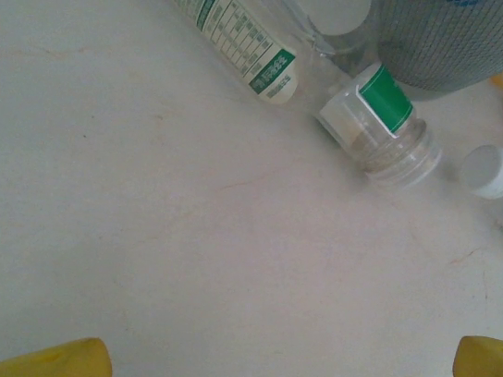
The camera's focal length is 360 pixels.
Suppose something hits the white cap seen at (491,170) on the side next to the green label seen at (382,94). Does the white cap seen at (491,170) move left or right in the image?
Right.
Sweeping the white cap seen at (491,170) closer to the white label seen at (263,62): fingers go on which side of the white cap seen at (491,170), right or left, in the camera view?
Right.
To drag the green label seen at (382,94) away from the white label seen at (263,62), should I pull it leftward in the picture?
No.
